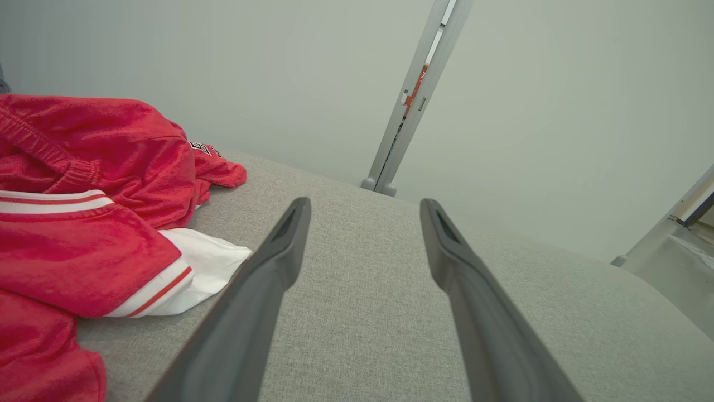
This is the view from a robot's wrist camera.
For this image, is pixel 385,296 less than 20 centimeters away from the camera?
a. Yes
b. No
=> b. No
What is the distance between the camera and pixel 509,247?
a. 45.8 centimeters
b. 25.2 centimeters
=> a. 45.8 centimeters
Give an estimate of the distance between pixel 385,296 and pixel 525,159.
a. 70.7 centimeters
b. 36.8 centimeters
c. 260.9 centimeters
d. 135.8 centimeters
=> a. 70.7 centimeters
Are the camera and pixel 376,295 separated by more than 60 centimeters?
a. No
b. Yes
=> a. No
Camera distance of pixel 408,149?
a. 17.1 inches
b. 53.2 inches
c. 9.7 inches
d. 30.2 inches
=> d. 30.2 inches
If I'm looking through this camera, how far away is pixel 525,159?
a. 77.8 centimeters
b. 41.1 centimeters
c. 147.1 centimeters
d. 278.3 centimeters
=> a. 77.8 centimeters
